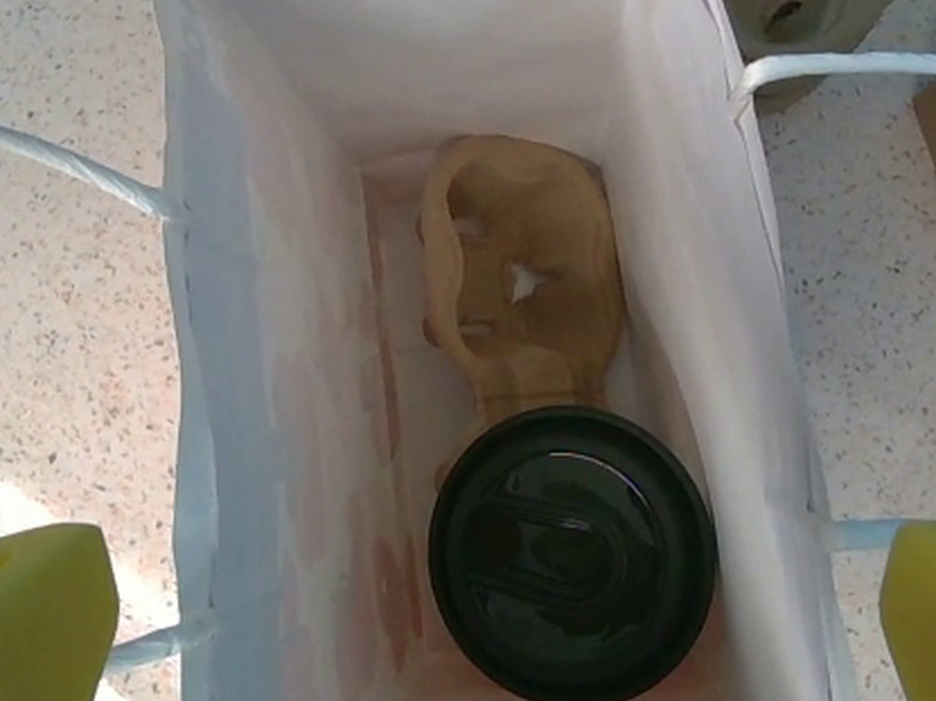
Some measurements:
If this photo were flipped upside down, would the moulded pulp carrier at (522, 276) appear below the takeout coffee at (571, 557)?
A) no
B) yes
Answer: B)
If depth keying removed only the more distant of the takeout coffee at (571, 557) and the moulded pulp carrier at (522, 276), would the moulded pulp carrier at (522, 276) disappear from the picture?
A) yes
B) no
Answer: A)
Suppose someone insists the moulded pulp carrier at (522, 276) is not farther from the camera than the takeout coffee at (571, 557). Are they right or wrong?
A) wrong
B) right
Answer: A)
